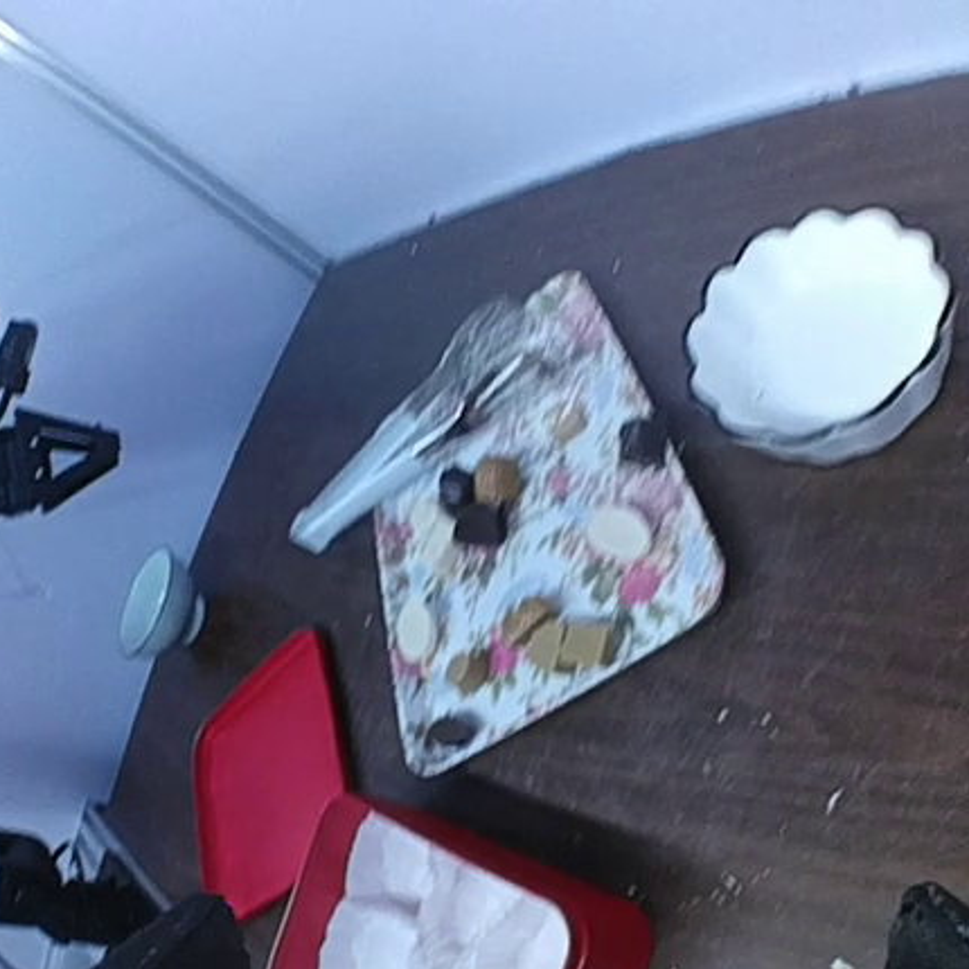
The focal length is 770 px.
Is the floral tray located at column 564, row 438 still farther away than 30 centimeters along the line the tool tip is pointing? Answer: yes
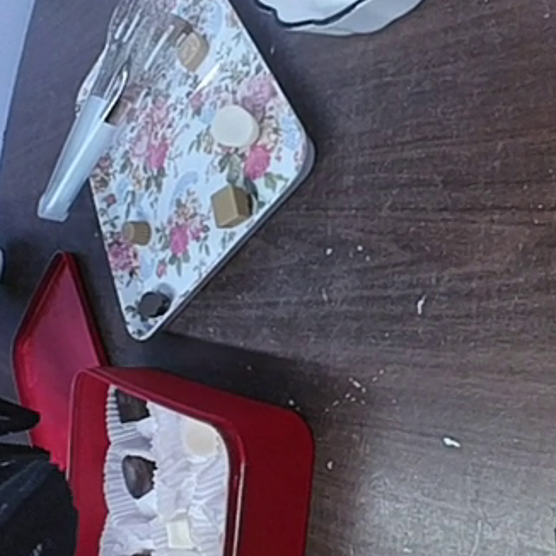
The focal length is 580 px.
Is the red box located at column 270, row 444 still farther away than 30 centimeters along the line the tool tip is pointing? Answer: no
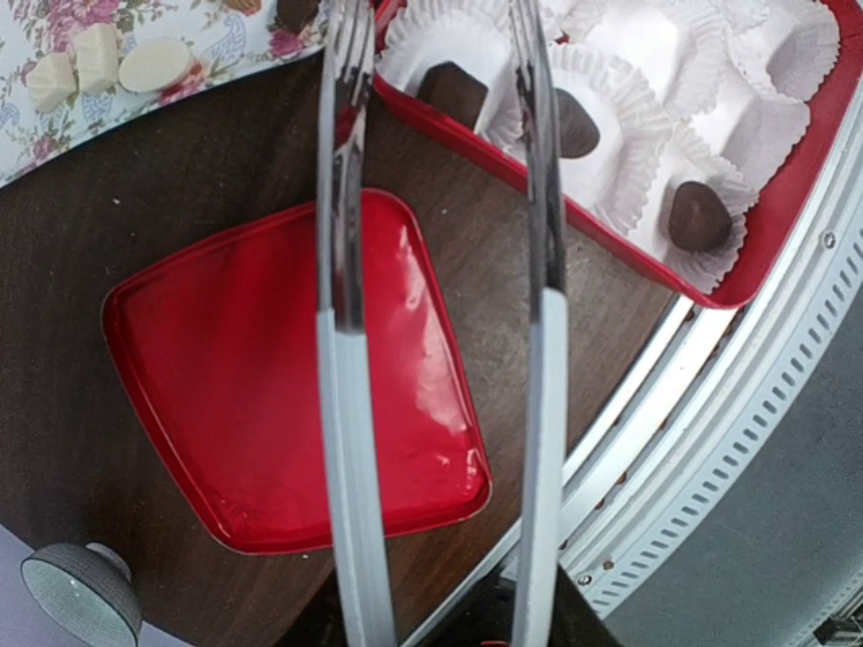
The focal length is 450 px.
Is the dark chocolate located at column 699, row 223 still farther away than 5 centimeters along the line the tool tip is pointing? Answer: yes
